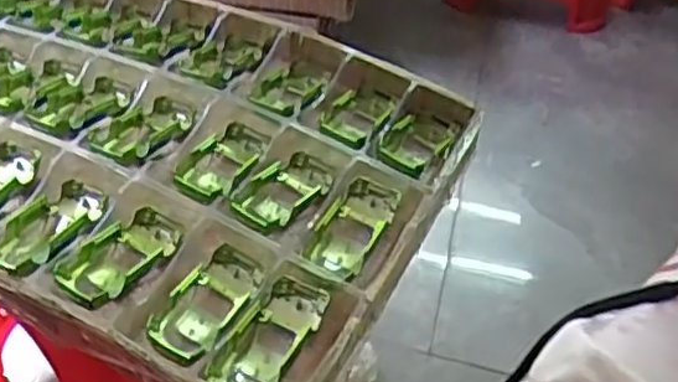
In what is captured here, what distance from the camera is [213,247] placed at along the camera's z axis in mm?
738

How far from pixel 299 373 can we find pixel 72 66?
1.595 ft

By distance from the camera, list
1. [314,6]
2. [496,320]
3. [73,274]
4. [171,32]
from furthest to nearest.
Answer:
[314,6] → [496,320] → [171,32] → [73,274]

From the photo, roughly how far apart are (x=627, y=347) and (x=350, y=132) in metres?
0.62

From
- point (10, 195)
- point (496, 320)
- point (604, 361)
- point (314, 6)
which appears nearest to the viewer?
point (604, 361)

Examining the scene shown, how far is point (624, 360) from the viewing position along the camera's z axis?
288 mm

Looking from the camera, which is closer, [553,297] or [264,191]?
[264,191]

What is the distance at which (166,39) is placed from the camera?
996 millimetres

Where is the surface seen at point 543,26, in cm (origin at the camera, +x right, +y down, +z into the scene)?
(52.6, -42.6, 215.2)

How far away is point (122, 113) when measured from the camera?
870 mm

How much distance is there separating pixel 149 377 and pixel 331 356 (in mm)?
147

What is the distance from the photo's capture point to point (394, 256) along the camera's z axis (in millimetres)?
751

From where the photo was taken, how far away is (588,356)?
29.0cm

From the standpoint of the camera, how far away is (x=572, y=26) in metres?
2.13

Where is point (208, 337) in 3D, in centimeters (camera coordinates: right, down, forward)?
(-11.1, 12.5, 67.5)

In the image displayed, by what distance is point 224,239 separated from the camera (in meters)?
0.73

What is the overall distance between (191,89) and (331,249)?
0.25m

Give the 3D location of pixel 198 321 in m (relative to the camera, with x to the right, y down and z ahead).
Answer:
(-0.121, 0.113, 0.684)

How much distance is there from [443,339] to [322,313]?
0.61 m

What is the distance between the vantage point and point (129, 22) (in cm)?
103.8

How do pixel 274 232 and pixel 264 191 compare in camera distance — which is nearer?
pixel 274 232

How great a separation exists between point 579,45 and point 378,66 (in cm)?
124.6
